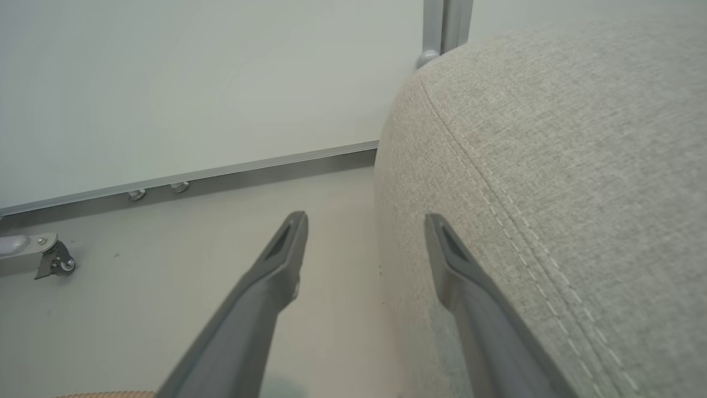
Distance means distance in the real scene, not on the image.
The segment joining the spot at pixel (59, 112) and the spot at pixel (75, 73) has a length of 9 centimeters.
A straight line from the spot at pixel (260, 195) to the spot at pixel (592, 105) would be 64 centimeters long.
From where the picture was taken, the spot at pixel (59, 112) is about 52 centimeters away.
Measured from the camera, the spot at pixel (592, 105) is 14 centimeters away.
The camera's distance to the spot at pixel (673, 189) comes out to 10 centimeters.
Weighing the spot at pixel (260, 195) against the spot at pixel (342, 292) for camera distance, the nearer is the spot at pixel (342, 292).
